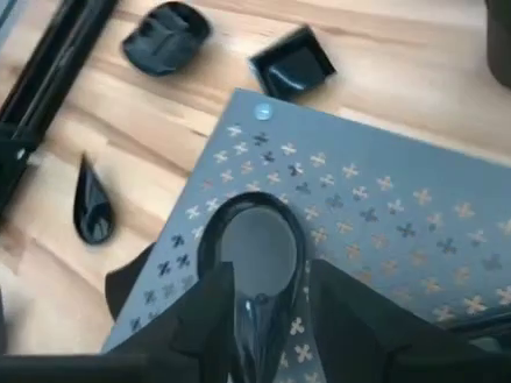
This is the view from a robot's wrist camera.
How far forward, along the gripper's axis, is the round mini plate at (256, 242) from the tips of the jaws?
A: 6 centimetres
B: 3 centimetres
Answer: A
